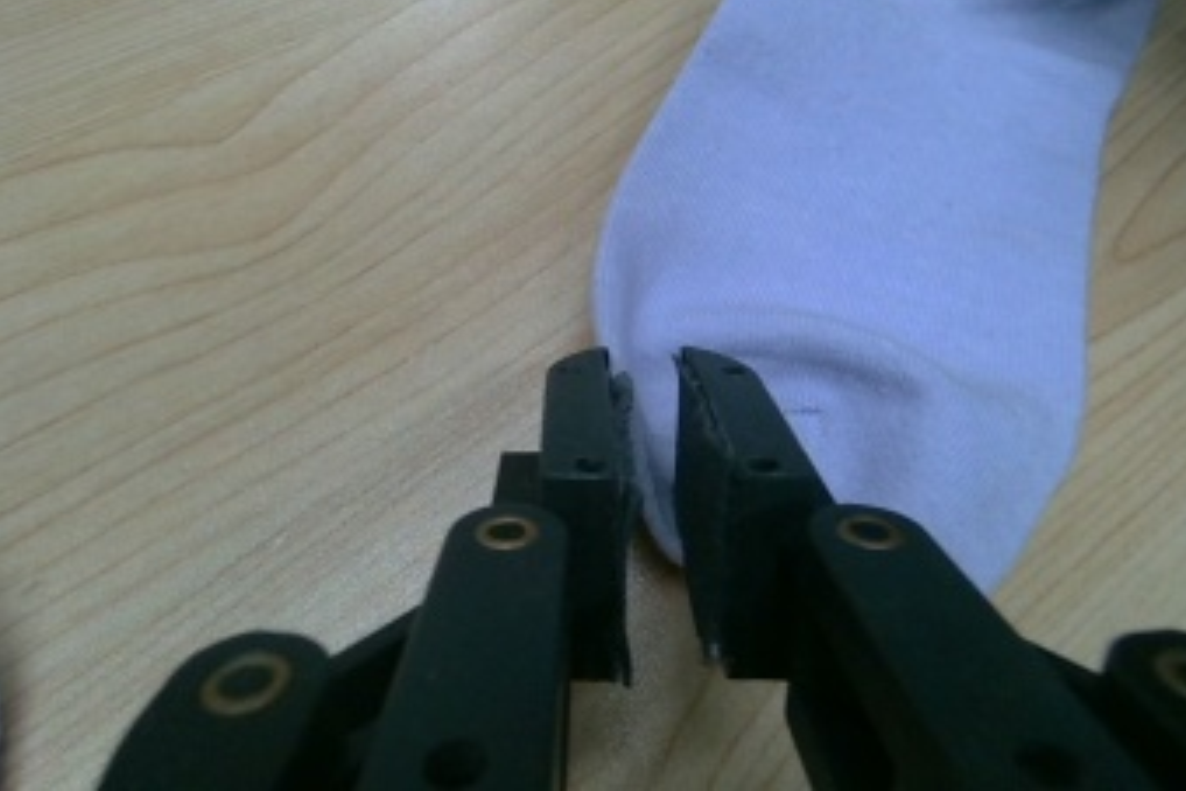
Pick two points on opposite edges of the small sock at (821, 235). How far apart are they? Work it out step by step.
Physical size ≈ 7.7 cm
Endpoints: (617, 195), (1081, 287)
Size in the image = √((1081 − 617)² + (287 − 195)²) = 473 px
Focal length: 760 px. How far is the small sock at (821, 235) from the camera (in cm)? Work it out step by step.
Depth = focal length × physical size / size in the image = 760 × 7.7 / 473 = 12.4 cm
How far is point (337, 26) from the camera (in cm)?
15.6
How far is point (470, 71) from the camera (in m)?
0.15
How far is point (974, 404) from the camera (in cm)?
10.0
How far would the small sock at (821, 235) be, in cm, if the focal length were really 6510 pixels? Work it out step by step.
Depth = focal length × physical size / size in the image = 6510 × 7.7 / 473 = 106.0 cm
